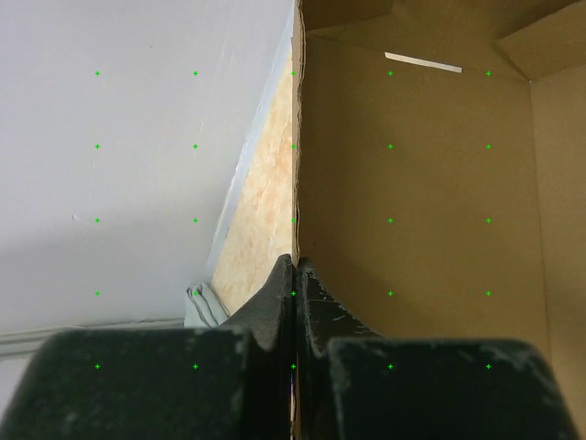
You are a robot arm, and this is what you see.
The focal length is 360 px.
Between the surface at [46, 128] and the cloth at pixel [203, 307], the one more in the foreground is the surface at [46, 128].
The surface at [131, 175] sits 58.0 cm from the camera.
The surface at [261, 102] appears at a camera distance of 60.1 cm.
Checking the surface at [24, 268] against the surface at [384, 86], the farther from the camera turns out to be the surface at [24, 268].
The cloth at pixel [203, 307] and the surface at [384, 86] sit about 57.8 cm from each other.
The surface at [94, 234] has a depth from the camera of 60.8 cm.
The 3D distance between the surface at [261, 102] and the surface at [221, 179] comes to 15.8 cm.
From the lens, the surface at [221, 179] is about 66.0 cm away.
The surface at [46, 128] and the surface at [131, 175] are 13.1 cm apart.
